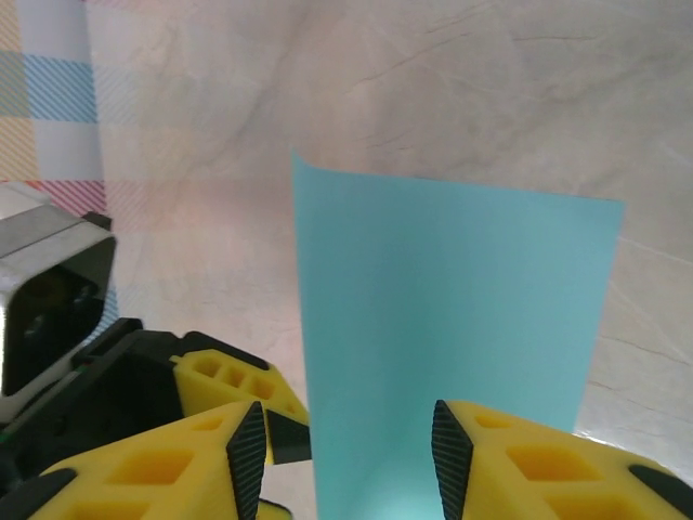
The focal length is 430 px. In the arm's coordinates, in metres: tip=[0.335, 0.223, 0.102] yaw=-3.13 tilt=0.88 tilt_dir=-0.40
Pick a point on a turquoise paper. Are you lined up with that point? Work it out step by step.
Turquoise paper: at (446, 291)
Where the gripper would land if lowered vertically: (537, 332)
Error right in the picture ≈ -0.039 m
Error up in the picture ≈ 0.009 m
Picture right, in the arm's axes = (cos(yaw), sin(yaw)) = (cos(-3.13), sin(-3.13)) = (-1.000, -0.012)
Picture up, in the arm's axes = (-sin(yaw), cos(yaw)) = (0.012, -1.000)
Move = error right * picture right + error up * picture up = -0.039 * (-1.000, -0.012) + 0.009 * (0.012, -1.000) = (0.039, -0.009) m
Target = tip + move = (0.335, 0.223) + (0.039, -0.009) = (0.374, 0.214) m
Distance to move = sqrt(0.039^2 + (-0.009)^2) = 0.040 m
Lined up (within 0.02 m)? 0.040 >= 0.02, so no
